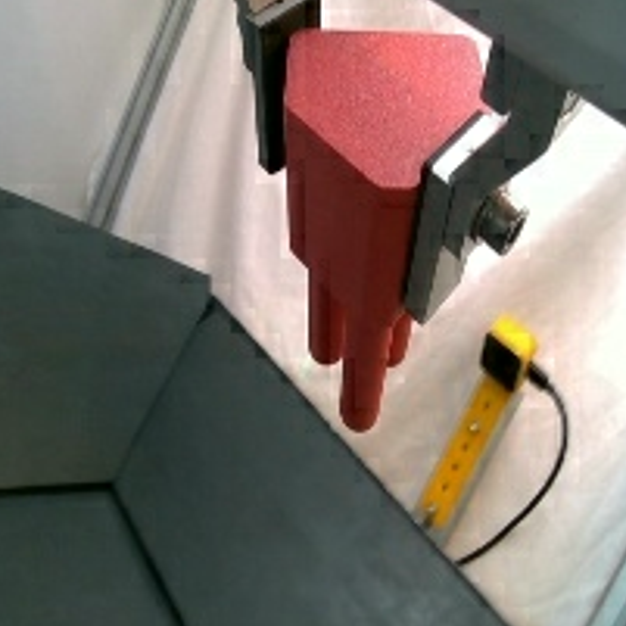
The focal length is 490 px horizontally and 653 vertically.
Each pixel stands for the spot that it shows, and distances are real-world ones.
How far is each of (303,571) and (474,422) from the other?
21.0cm

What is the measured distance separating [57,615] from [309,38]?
386mm

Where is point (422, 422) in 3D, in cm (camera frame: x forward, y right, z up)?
(57.9, 13.0, -9.7)

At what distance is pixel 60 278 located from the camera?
1.614 ft

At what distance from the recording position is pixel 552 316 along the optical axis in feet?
1.740

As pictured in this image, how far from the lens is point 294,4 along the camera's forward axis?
13.0 cm

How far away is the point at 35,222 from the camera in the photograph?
1.572ft

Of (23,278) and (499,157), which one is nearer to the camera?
(499,157)

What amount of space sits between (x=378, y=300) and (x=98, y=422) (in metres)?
0.459

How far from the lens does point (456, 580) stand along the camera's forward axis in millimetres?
436

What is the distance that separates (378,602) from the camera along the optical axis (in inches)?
16.83

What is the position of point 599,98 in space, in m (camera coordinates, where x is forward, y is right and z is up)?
(0.064, 0.038, 0.022)

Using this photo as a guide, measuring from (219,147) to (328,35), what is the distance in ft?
2.567

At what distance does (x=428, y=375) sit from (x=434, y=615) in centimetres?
21.3

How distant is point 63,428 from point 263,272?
34.3 cm

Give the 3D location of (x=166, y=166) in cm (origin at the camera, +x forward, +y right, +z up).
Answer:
(96.0, -28.7, 21.6)

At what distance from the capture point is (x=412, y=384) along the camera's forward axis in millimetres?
583

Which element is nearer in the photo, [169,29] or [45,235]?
[45,235]

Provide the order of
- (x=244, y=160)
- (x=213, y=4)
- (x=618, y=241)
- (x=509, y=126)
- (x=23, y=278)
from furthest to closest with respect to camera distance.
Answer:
(x=213, y=4)
(x=244, y=160)
(x=618, y=241)
(x=23, y=278)
(x=509, y=126)

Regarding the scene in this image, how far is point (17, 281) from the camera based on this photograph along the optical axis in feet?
1.497

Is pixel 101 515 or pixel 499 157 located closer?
pixel 499 157

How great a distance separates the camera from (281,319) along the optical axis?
703 mm

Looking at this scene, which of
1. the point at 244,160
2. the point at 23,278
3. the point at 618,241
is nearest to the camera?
the point at 23,278
